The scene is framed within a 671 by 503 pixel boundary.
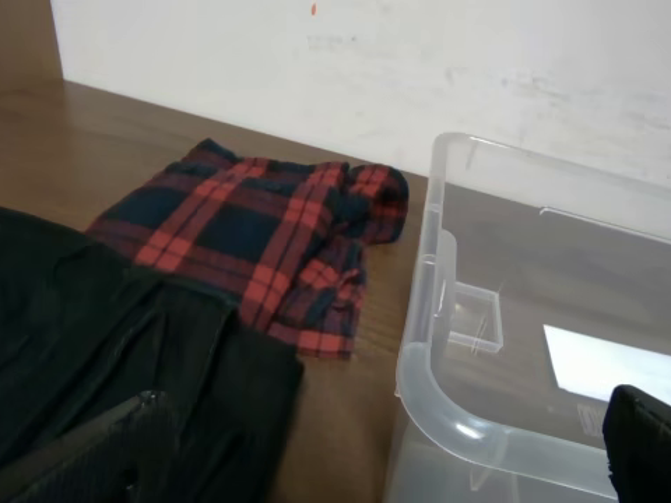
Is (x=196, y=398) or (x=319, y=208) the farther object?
(x=319, y=208)

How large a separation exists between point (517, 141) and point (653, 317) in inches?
10.92

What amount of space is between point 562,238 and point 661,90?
0.999ft

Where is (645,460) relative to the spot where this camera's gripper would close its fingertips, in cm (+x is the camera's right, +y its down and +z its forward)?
(4.3, 0.1, -2.5)

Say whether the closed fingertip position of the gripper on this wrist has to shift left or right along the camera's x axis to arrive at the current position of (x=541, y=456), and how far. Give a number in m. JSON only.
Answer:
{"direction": "right", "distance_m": 0.058}

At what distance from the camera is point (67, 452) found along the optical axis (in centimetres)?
7.4

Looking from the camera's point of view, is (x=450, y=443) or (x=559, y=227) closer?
(x=450, y=443)

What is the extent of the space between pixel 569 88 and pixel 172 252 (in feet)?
1.55

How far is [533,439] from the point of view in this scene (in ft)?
0.46

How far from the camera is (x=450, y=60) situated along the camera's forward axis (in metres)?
0.53

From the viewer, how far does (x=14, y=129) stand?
1.736ft

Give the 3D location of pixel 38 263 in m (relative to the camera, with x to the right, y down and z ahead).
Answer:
(-0.168, 0.007, 0.274)

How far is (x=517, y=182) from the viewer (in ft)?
1.04

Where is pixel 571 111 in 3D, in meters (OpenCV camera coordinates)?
(0.286, -0.171, 0.523)

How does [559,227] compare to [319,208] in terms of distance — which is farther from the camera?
[319,208]

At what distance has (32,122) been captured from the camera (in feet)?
1.80

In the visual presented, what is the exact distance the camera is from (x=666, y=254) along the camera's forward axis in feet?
1.07

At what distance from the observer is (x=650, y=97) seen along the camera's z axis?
0.49 m

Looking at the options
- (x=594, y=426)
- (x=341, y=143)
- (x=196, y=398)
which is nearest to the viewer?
(x=196, y=398)

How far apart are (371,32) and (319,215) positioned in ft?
0.96

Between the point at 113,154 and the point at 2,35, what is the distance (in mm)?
224

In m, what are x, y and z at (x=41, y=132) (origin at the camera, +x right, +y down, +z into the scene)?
(-0.324, -0.133, 0.533)

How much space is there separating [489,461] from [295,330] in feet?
0.66

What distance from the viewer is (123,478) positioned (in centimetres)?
8.8

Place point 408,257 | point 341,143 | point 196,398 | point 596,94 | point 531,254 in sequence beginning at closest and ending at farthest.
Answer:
point 196,398 → point 531,254 → point 408,257 → point 596,94 → point 341,143

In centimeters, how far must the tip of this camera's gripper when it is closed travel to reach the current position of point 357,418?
20.0

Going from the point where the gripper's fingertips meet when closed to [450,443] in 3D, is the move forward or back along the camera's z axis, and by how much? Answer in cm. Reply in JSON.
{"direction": "forward", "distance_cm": 4.8}
